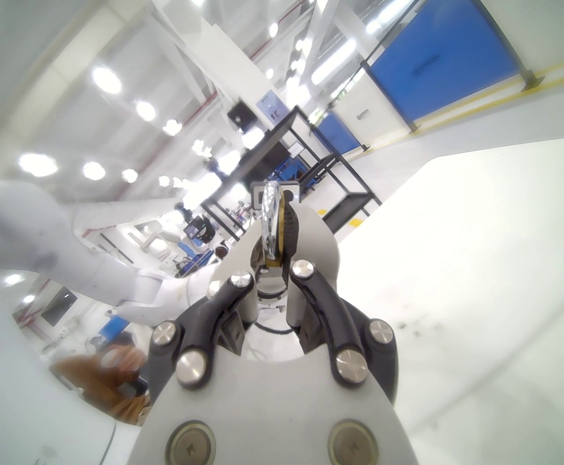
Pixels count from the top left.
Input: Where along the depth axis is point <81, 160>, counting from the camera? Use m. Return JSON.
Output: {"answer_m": 3.949}
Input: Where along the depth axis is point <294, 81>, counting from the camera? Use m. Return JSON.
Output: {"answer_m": 4.813}
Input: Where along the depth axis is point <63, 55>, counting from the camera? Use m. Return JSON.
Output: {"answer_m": 2.552}
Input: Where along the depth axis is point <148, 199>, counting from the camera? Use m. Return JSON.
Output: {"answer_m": 5.584}
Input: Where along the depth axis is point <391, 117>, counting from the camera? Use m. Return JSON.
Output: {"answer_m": 3.115}
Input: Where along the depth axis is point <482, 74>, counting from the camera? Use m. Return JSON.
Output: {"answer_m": 1.764}
